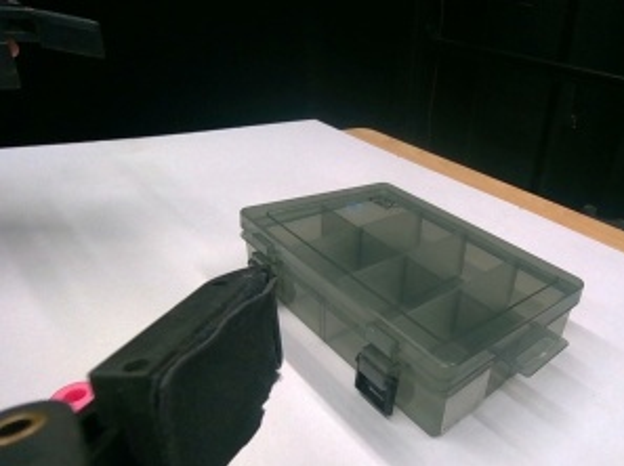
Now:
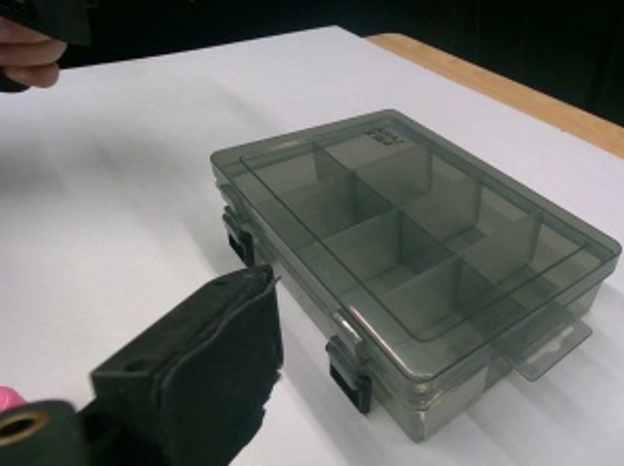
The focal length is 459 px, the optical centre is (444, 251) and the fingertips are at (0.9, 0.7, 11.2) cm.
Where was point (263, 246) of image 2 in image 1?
[288, 285]
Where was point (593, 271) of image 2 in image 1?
[560, 301]
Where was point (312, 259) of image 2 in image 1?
[346, 286]
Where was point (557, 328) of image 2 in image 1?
[542, 340]
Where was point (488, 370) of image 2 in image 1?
[490, 373]
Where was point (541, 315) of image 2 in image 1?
[527, 330]
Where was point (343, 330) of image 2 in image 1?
[378, 337]
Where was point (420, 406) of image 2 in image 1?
[445, 393]
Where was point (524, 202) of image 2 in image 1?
[501, 253]
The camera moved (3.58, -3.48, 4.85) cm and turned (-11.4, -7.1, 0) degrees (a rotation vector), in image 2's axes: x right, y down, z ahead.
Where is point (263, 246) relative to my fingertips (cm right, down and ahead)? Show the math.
In image 1: (288, 285)
Lens distortion: small
With the camera's turn undone = (288, 285) rotated by (11.4, 7.1, 0) degrees = (349, 194)
Disparity in x = 349 - 263 = 86 px
Pixels from centre = 349 - 444 = -95 px
Depth = (focal length * move right - pixels from centre * move ahead) / disparity = (459 * 3.58 - (-95) * 4.85) / 86 = (1643.22 - (-460.75)) / 86 = 2103.97 / 86 = 24.5 cm
Right of the camera = (x - centre x) * depth / focal length = (263 - 444) * 24.5 / 459 = -9.7 cm
Down from the camera = (y - centre y) * depth / focal length = (246 - 251) * 24.5 / 459 = -0.3 cm
From the fingertips = (right, down, depth) - fingertips = (-9.7, -0.3, 24.5) - (0.9, 0.7, 11.2) = (-10.6, -1.0, 13.3) cm
Is that point where the fingertips would close? no
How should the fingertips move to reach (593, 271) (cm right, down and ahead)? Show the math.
In image 1: (560, 301)
Lens distortion: small
With the camera's turn undone = (560, 301) rotated by (11.4, 7.1, 0) degrees = (623, 209)
Disparity in y = 209 - 271 = -62 px
Pixels from centre = 209 - 251 = -42 px
Depth = (focal length * move down - pixels from centre * move ahead) / disparity = (459 * (-3.48) - (-42) * 4.85) / (-62) = (-1597.32 - (-203.7)) / (-62) = -1393.62 / (-62) = 22.5 cm
Right of the camera = (x - centre x) * depth / focal length = (593 - 444) * 22.5 / 459 = 7.3 cm
Down from the camera = (y - centre y) * depth / focal length = (271 - 251) * 22.5 / 459 = 1.0 cm
From the fingertips = (right, down, depth) - fingertips = (7.3, 1.0, 22.5) - (0.9, 0.7, 11.2) = (6.4, 0.3, 11.3) cm
Is that point where the fingertips would close? no
